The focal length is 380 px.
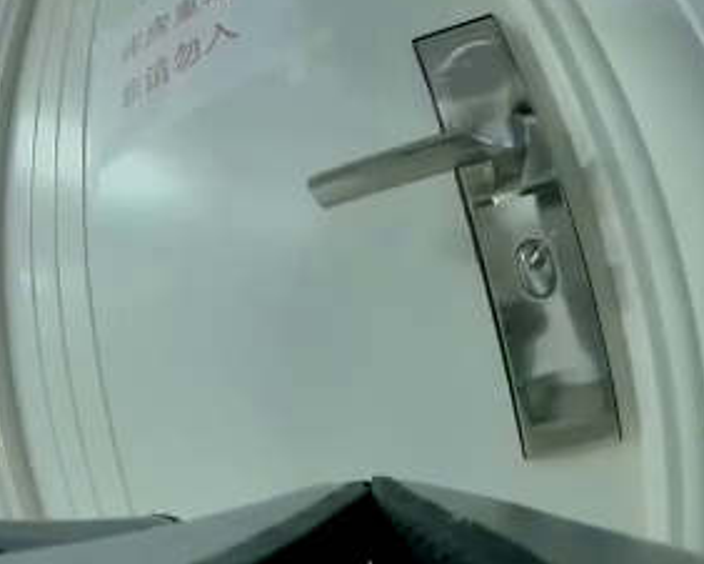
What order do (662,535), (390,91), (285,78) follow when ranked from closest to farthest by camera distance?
1. (662,535)
2. (390,91)
3. (285,78)

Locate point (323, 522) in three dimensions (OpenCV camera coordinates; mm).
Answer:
(-8, 60, 83)

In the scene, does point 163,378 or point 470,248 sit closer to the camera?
point 470,248

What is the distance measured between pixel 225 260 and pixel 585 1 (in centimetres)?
34.8

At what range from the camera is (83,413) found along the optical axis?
16.22 inches

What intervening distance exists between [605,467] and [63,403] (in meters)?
0.607

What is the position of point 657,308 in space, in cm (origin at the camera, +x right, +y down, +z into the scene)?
(17.5, 1.3, 17.9)

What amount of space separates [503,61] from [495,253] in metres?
0.148

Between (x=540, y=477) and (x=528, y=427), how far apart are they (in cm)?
3.9

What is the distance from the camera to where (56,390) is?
0.440 meters

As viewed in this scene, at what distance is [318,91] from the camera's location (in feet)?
1.023

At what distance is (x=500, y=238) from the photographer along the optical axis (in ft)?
0.782

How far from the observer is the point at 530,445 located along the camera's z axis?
0.728 feet

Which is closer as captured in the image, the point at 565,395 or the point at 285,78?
the point at 565,395

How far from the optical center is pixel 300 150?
0.313 m

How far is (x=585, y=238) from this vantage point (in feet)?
0.714

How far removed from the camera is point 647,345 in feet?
0.611

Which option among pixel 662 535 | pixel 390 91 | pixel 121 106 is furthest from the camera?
pixel 121 106

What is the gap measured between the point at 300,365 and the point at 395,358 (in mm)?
79

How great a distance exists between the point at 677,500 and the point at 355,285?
0.868 ft

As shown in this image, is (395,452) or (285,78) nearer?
(395,452)

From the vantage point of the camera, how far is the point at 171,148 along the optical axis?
375mm

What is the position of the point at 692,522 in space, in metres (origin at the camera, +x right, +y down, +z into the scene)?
(0.207, 0.146, 0.153)
